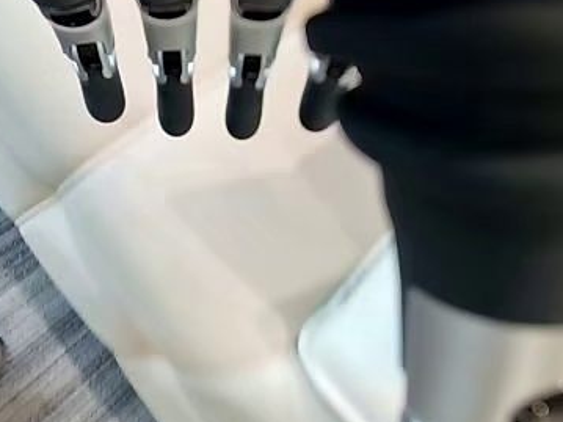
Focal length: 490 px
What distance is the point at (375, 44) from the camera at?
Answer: 6.1 cm.
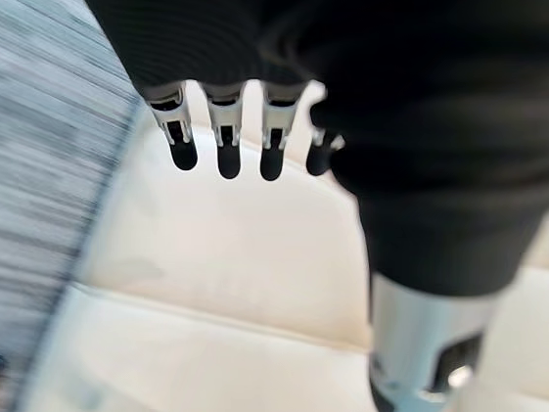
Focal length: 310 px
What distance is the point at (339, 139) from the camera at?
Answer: 8.4 cm.
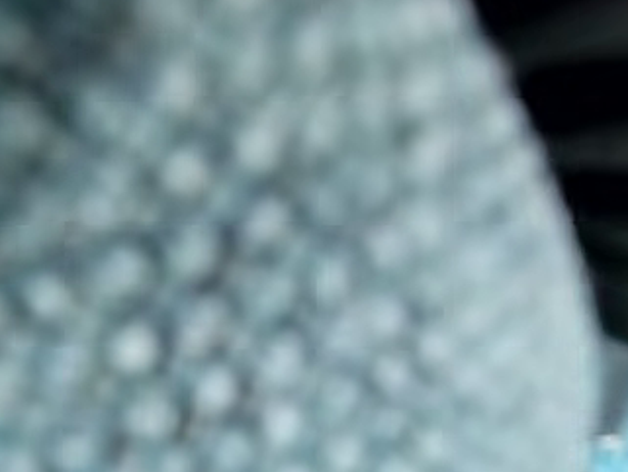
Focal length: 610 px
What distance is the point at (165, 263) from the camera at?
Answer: 5.9 cm.
